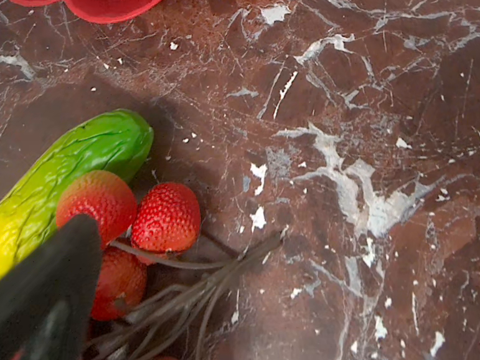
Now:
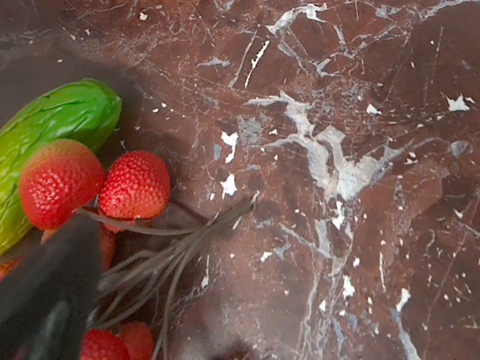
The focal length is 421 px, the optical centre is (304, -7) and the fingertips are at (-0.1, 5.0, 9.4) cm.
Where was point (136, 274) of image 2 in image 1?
[168, 309]
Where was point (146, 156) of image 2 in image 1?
[177, 188]
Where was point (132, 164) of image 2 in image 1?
[165, 196]
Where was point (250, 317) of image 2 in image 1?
[280, 356]
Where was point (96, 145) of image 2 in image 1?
[129, 175]
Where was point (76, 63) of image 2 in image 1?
[110, 92]
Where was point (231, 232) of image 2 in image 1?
[261, 266]
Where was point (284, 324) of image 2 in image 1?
out of view
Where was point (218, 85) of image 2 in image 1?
[247, 115]
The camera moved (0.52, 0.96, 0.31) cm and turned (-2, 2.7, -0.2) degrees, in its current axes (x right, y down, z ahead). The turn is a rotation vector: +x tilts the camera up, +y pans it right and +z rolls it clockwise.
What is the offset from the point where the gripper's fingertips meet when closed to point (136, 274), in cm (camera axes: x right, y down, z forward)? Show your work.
Same point in image 1: (168, 309)
Lens distortion: small, but non-square pixels can throw off triangulation
Estimated depth: about 21.6 cm
Right of the camera: about -8.6 cm
Down from the camera: about 13.5 cm
Offset = (right, down, depth) - fingertips = (-8.6, 13.5, 21.6) - (-0.1, 5.0, 9.4) = (-8.5, 8.5, 12.2) cm
If I closed now, would that point be between the fingertips? no
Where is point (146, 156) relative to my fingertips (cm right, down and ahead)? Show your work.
Same point in image 1: (177, 188)
Lens distortion: small, but non-square pixels can throw off triangulation
Estimated depth: about 24.2 cm
Right of the camera: about -9.1 cm
Down from the camera: about 8.8 cm
Offset = (right, down, depth) - fingertips = (-9.1, 8.8, 24.2) - (-0.1, 5.0, 9.4) = (-9.0, 3.8, 14.8) cm
If I closed now, would that point be between the fingertips? no
